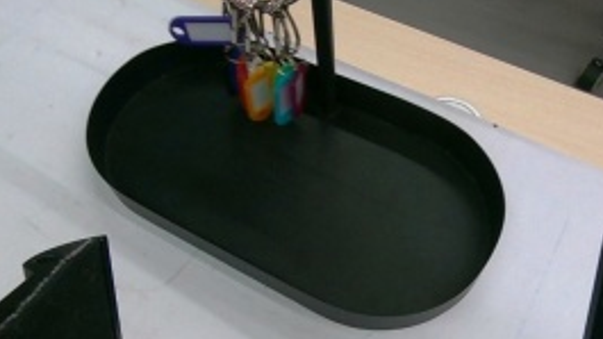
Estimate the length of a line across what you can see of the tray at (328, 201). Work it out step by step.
True span ≈ 29.6 cm
Opposite edges: (117, 72), (481, 270)
Apparent span = √((481 − 117)² + (270 − 72)²) = 414 px
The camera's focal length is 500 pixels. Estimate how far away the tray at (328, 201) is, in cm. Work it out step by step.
Distance = focal length × true span ÷ apparent span = 500 × 29.6 ÷ 414 = 35.7 cm
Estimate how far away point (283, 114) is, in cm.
36.5
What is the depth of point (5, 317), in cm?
6.3
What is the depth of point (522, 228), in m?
0.324
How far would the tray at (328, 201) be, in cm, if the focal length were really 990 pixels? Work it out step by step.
Distance = focal length × true span ÷ apparent span = 990 × 29.6 ÷ 414 = 70.8 cm
